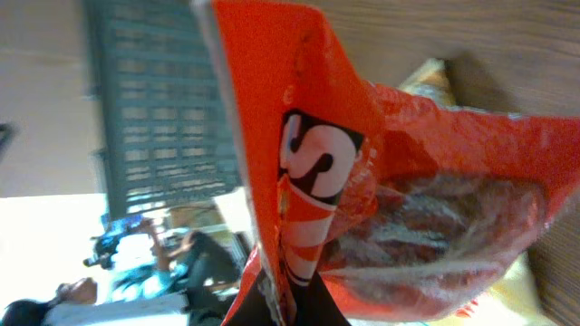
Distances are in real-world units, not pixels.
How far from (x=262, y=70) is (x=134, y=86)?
0.462 metres

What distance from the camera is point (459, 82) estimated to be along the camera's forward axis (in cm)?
22.5

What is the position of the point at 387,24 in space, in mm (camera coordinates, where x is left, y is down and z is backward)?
(-98, -134, -286)

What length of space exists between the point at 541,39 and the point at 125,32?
470 mm

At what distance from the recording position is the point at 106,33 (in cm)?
40.5

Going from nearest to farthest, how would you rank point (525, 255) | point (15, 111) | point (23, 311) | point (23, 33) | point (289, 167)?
point (289, 167) < point (525, 255) < point (23, 311) < point (23, 33) < point (15, 111)

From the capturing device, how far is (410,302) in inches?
5.38

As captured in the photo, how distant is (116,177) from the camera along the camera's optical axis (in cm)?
48.8

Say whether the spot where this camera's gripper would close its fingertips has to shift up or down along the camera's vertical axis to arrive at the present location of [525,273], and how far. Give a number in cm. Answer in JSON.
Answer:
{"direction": "down", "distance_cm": 3.9}

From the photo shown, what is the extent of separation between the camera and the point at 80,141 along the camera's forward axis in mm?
732

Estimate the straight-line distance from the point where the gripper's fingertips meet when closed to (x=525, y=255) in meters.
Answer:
0.188

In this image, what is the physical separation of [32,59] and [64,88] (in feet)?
0.251

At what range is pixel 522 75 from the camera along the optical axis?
189mm

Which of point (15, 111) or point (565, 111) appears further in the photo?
point (15, 111)

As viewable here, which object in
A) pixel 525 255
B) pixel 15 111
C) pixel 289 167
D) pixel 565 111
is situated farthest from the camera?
pixel 15 111

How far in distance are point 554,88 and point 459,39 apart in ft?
0.248

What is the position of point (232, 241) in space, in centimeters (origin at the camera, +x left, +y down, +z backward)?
(14.2, 20.6, -76.3)

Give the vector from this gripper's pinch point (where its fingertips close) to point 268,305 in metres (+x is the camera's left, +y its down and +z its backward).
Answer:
(0.004, -0.004, 0.032)

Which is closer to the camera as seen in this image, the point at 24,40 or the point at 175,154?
the point at 175,154

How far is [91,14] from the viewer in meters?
0.386

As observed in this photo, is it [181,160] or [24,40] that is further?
[24,40]

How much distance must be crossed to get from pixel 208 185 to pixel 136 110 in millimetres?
198

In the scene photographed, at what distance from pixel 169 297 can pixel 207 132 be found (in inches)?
11.70

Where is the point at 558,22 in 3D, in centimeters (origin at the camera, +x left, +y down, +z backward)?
(-15.9, -8.2, -17.2)

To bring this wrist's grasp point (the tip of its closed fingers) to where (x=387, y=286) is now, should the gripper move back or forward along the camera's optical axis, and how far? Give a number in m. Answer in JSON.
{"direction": "forward", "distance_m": 0.040}

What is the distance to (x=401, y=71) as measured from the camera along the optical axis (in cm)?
27.3

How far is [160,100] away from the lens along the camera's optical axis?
1.569 ft
